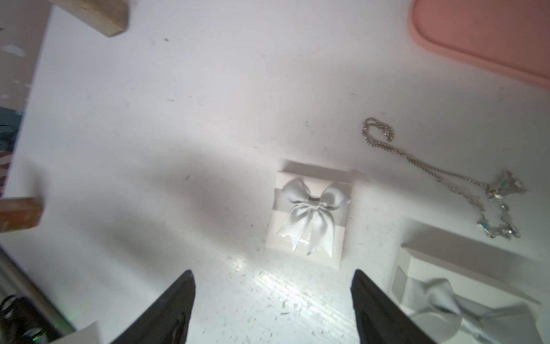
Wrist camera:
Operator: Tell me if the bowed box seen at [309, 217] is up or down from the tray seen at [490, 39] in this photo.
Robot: down
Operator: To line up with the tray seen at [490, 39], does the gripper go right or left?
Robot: right
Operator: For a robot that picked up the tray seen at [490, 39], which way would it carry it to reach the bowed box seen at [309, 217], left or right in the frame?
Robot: left
